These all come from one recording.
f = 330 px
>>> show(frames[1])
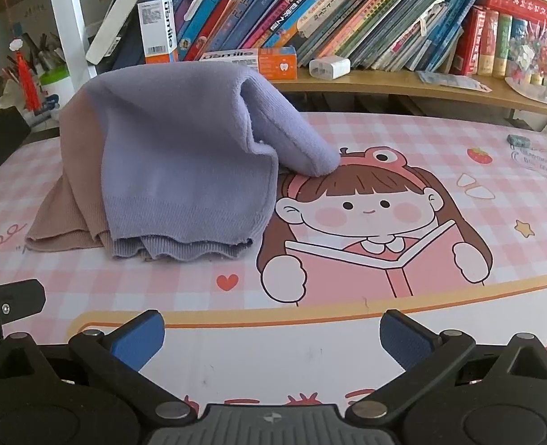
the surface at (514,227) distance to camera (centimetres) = 27.8
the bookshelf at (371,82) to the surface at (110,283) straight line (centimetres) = 44.6
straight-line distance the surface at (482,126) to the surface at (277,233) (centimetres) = 40.1
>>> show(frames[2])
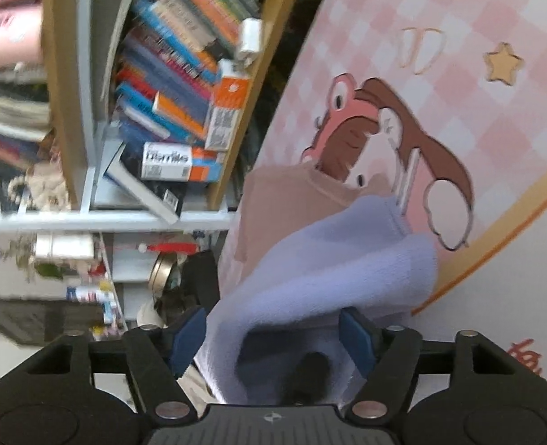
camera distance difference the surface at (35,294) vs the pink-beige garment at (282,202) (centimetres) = 106.1
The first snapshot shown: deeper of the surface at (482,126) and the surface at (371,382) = surface at (482,126)
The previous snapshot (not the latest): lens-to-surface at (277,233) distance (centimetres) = 28.7
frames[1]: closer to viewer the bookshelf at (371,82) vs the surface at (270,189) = surface at (270,189)
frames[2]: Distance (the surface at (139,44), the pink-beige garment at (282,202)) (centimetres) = 31.1
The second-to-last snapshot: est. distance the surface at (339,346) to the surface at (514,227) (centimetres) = 22.9
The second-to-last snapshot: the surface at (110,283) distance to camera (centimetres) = 25.2
